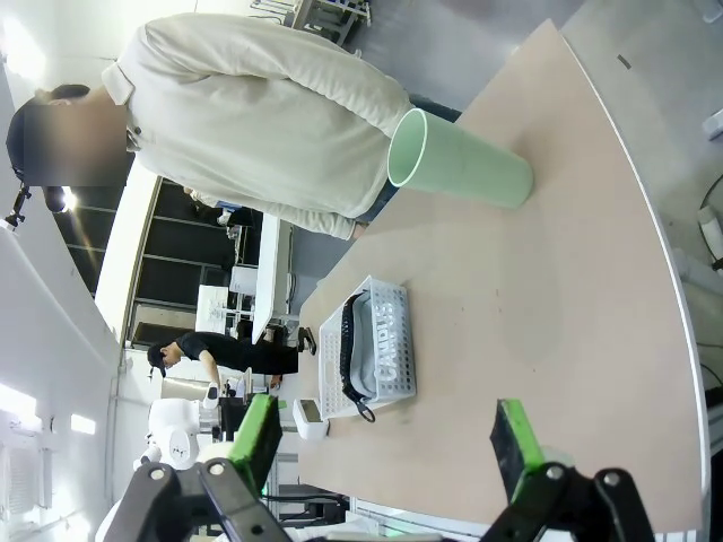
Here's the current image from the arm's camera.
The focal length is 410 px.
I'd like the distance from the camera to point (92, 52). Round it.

3.04 m

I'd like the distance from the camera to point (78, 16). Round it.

2.62 m

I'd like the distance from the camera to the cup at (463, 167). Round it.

0.37 m

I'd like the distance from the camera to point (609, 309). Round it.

0.31 m

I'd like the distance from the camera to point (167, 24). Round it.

0.55 m

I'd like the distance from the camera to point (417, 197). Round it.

0.66 m

